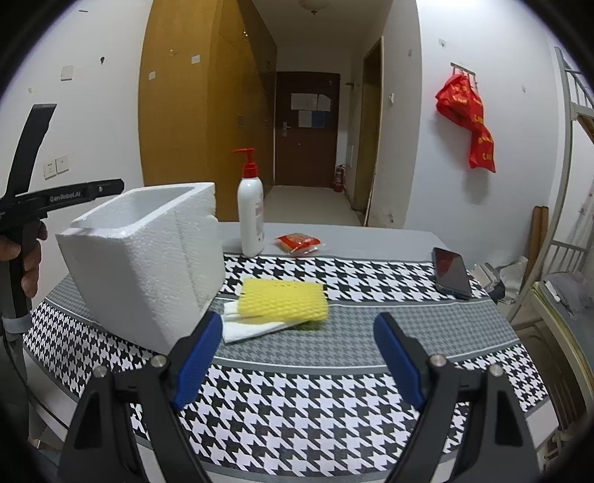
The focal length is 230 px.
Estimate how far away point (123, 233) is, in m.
0.15
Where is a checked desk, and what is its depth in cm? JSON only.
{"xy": [334, 401], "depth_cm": 19.1}
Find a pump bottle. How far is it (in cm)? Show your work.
Location: (251, 216)
Edges: (236, 203), (263, 201)
Apparent size = √((263 - 236)² + (203 - 201)²) = 27 px
True size ≈ 4.8 cm
Depth = focal length × true size / apparent size = 230 × 4.8 / 27 = 40.9 cm
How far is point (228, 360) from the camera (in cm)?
23.2
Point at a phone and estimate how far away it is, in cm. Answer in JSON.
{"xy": [451, 273], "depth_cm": 36.6}
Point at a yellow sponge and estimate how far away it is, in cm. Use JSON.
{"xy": [284, 299], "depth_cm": 27.9}
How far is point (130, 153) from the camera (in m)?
1.14
